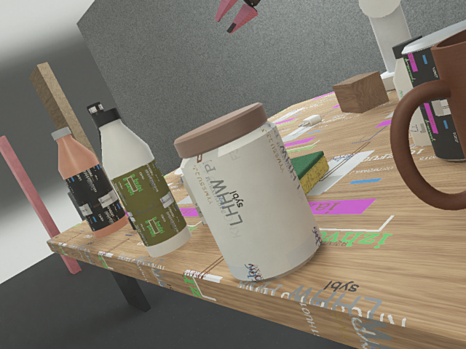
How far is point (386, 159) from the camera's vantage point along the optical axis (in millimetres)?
421

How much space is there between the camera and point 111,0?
4.337 meters

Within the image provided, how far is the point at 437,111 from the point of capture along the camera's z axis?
0.324m

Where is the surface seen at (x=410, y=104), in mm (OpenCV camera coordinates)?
(96, -38, 206)

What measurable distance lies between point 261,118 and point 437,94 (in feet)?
0.363

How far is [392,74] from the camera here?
79.5 cm

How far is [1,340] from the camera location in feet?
8.167

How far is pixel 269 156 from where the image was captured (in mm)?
262

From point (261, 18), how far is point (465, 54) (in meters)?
3.208

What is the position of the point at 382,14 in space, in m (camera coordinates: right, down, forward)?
(0.301, -0.323, 0.764)

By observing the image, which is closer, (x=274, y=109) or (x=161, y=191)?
(x=161, y=191)

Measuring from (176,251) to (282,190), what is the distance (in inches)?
8.15

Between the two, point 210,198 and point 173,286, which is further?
point 173,286

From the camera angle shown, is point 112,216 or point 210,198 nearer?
point 210,198

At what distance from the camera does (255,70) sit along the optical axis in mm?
3421

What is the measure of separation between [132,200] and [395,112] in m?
0.301

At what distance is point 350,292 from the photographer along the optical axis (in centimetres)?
22.8
